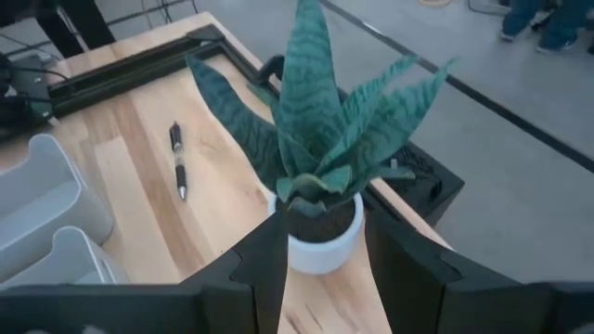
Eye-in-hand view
**Forward gap along the gripper's pointing direction between gripper tips and the black pen (m)?**
About 0.319 m

**How far left/right must the TCP travel to sit in line with the black pen (m)?**
Left by 0.187 m

